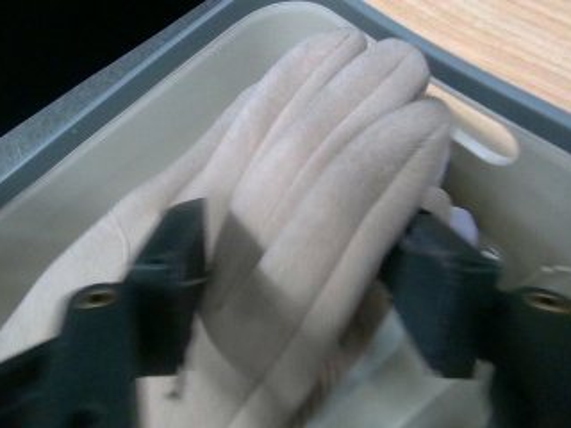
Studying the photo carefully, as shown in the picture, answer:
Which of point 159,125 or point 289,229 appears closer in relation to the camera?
point 289,229

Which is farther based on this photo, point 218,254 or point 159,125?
point 159,125

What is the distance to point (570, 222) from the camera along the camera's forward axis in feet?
0.458

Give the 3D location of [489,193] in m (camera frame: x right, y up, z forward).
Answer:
(0.086, 0.009, 0.170)

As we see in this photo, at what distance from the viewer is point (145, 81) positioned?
0.597ft

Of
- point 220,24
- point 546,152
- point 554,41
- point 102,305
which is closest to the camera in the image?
point 102,305

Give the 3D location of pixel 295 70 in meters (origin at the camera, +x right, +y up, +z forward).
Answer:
(0.002, 0.040, 0.107)

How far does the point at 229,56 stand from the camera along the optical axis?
0.635ft

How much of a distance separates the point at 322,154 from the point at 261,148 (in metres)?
0.017

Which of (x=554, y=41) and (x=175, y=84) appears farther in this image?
(x=554, y=41)

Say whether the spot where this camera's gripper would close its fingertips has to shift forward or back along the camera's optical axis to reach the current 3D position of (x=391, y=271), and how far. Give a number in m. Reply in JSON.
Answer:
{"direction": "back", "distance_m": 0.019}

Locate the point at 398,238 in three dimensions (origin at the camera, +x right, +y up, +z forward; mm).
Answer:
(26, -6, 91)

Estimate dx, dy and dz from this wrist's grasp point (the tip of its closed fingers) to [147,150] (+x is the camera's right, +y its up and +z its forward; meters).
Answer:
(-0.073, 0.042, 0.086)

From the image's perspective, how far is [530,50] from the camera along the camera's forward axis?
237mm

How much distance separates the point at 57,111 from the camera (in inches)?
43.80

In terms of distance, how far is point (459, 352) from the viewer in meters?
0.078

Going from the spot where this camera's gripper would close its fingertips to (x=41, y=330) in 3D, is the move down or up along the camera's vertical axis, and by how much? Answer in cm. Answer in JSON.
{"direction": "down", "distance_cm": 2.1}

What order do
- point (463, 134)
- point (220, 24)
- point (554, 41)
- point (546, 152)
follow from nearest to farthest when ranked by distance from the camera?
point (546, 152), point (463, 134), point (220, 24), point (554, 41)

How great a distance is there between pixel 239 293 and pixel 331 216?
0.027m

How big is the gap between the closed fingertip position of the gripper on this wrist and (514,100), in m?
0.087

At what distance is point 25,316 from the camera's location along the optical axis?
94mm

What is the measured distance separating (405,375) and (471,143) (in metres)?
0.104

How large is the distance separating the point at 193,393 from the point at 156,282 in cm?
3.1

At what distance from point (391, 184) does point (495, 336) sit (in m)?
0.036

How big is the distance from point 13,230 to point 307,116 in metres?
0.172

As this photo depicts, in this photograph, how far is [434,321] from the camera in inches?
3.10

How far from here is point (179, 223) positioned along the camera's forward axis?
88mm
